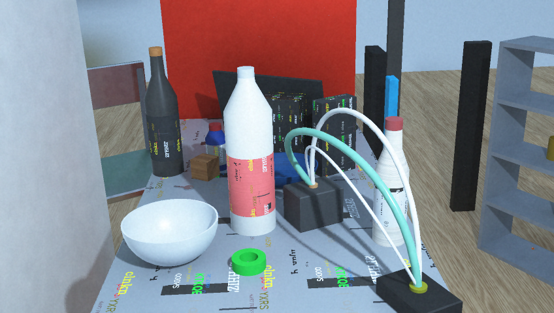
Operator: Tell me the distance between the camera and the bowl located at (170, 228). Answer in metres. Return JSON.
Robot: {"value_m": 1.060}
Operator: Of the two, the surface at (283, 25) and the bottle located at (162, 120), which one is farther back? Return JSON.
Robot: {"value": "surface at (283, 25)"}
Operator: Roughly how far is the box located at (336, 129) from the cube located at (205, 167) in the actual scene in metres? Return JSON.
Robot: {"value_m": 0.313}
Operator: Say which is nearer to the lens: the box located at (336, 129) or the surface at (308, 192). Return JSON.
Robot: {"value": "surface at (308, 192)"}
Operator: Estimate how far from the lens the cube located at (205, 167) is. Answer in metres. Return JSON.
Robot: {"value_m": 1.304}
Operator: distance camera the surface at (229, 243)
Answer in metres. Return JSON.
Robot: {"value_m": 1.045}
